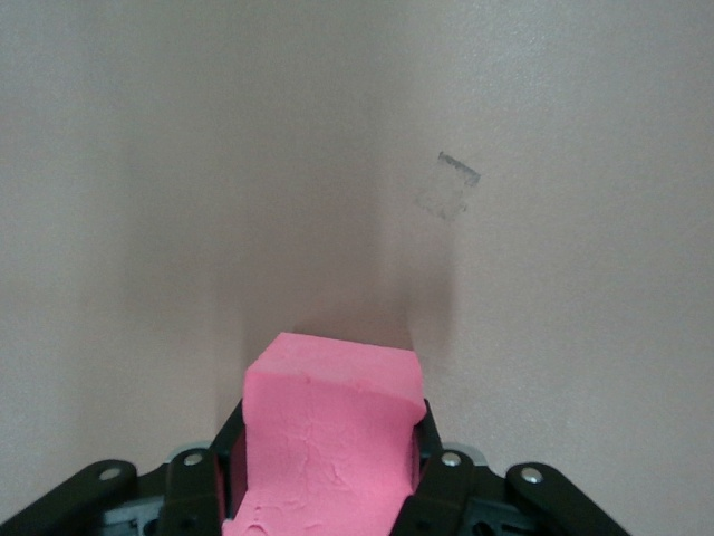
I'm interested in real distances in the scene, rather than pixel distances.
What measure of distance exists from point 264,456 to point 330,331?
6.6 centimetres

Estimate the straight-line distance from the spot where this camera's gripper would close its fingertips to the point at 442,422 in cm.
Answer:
5.2

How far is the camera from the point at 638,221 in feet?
0.58

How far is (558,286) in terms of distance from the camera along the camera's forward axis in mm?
181

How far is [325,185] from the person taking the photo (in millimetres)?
188

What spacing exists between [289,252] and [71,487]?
0.370 feet

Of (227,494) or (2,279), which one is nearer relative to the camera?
(227,494)

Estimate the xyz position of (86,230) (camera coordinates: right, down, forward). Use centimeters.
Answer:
(-12.7, -2.0, 19.8)

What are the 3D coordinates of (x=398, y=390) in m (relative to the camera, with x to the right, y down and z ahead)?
(0.012, 0.037, 0.135)

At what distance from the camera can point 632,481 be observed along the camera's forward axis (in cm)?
18.2

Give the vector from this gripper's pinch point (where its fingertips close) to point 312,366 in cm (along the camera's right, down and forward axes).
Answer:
(-0.5, -3.2, -2.3)

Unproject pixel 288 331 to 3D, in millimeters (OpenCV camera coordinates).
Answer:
(-32, 26, 192)

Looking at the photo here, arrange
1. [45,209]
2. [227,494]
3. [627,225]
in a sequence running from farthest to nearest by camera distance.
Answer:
[45,209] → [627,225] → [227,494]

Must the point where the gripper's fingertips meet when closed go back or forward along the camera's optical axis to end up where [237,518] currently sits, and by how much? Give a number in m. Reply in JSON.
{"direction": "back", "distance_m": 0.027}

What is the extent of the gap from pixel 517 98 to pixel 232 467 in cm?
17.3

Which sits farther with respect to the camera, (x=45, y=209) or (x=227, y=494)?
(x=45, y=209)

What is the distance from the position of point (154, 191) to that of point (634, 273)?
211 millimetres

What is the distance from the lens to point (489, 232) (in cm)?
18.2

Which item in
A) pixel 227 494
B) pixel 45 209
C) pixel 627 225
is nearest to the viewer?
pixel 227 494

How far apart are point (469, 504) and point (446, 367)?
8.9 cm

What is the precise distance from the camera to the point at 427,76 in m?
0.18

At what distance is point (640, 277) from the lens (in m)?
0.18

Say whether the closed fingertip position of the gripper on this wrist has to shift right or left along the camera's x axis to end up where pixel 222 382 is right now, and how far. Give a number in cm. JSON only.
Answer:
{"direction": "left", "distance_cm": 5.2}

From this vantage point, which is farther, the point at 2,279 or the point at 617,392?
the point at 2,279

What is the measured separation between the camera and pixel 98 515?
0.10 metres

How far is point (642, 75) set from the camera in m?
0.17

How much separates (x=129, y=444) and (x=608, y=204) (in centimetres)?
23.9
